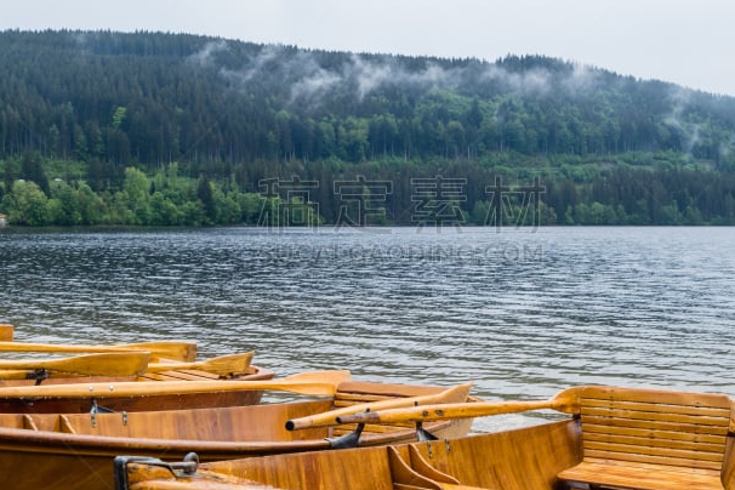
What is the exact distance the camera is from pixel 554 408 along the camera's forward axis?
12923 millimetres

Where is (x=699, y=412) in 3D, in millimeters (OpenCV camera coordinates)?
(4212, 2134, 12442)

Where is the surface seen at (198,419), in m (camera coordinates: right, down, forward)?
(-2.08, 2.14, 12.28)

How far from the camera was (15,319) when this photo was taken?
3978cm

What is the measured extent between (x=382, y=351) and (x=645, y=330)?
12.3 meters

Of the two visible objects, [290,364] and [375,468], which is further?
[290,364]

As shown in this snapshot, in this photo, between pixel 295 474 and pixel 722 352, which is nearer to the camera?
pixel 295 474

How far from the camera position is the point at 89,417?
37.4ft

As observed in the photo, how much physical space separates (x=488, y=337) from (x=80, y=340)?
46.5 feet

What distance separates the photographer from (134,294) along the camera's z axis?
172ft

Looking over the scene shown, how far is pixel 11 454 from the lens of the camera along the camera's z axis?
952 cm

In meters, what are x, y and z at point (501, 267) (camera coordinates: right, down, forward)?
(10.84, 1.82, 79.50)

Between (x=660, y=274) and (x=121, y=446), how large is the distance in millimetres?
67740

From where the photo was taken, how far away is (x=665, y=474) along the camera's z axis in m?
11.9

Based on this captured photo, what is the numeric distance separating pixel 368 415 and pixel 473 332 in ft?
86.8

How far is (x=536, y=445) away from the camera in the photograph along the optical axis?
11973 mm

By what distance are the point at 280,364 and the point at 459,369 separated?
5.24 m

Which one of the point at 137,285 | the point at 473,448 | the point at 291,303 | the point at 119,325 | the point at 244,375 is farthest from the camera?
the point at 137,285

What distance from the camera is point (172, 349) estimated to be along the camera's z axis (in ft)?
62.1

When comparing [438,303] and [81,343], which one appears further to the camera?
[438,303]

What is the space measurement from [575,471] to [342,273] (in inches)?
2288

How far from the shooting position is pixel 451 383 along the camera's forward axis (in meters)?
25.5

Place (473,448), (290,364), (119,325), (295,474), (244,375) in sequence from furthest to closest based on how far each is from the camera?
(119,325) → (290,364) → (244,375) → (473,448) → (295,474)
